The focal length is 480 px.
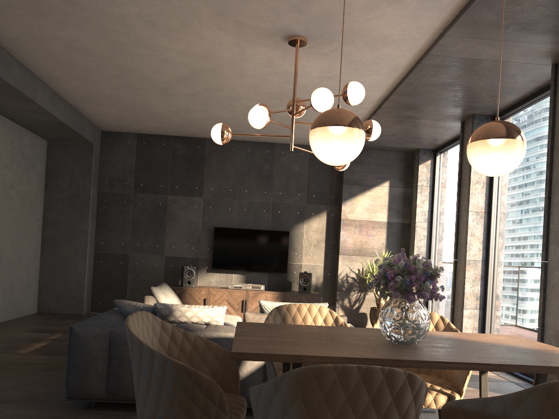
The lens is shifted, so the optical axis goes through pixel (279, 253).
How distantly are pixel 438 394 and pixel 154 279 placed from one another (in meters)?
6.38

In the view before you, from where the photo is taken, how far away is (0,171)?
20.9ft

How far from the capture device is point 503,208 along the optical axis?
571 cm

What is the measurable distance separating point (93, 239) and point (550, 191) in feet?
21.7

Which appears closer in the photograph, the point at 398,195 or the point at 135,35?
the point at 135,35

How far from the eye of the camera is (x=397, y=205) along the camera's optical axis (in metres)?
8.17

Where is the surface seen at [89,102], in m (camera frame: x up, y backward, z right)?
(2.05, -6.52, -2.57)

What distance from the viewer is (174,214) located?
8.14 m

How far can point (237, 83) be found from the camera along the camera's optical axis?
549cm

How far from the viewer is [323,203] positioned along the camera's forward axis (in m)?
8.29

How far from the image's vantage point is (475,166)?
6.87 feet

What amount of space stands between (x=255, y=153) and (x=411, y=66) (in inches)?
152

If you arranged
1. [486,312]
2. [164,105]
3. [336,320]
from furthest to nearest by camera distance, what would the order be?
[164,105] → [486,312] → [336,320]

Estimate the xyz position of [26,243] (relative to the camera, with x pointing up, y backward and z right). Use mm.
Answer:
(151, -7207, -3783)

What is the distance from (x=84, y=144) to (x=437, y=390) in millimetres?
7028

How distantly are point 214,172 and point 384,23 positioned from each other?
15.4 ft

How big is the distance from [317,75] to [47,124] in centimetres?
393

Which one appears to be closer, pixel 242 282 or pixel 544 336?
pixel 544 336

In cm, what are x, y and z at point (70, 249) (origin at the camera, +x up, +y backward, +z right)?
(7, -774, -335)

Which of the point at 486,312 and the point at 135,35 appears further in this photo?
the point at 486,312

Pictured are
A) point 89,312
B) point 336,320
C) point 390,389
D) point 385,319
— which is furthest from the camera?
point 89,312

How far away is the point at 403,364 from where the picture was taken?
67.4 inches

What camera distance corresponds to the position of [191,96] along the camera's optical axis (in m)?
6.05
